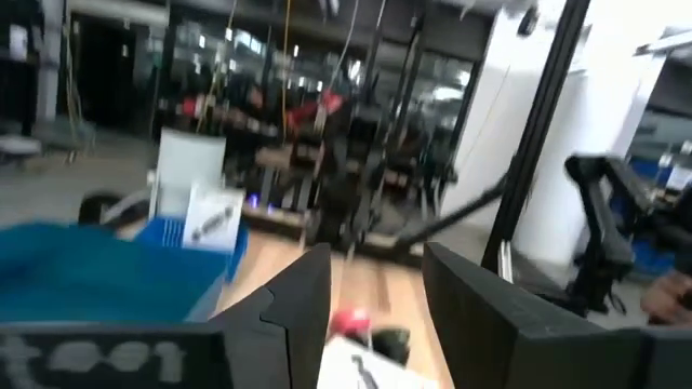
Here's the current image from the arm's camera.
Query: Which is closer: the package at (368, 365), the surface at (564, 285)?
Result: The package at (368, 365) is the nearer one.
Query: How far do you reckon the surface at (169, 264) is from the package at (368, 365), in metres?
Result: Looks like 0.283 m.
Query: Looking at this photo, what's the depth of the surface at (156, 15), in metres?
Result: Roughly 3.863 m.
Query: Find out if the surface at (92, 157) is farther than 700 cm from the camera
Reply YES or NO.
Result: NO
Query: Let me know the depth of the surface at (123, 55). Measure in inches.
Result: Around 155.6 in.
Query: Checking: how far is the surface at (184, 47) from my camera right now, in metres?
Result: It's 3.848 m away.
